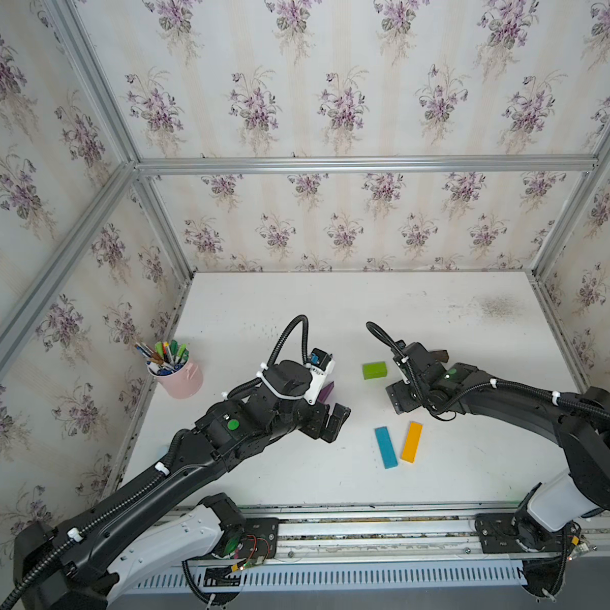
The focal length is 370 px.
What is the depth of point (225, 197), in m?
1.06
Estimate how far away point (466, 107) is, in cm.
89.1
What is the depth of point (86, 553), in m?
0.39
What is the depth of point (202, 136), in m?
0.93
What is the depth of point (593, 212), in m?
1.02
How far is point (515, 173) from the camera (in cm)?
101.6
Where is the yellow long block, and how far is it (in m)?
(411, 443), 0.875 m
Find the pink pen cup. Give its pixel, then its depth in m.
(185, 382), 0.881 m
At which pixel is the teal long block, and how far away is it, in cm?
(383, 435), 87.3 cm
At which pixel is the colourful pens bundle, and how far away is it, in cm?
(169, 358), 90.1 cm
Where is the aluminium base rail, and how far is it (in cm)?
(405, 548), 73.7 cm
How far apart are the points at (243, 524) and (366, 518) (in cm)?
25.4
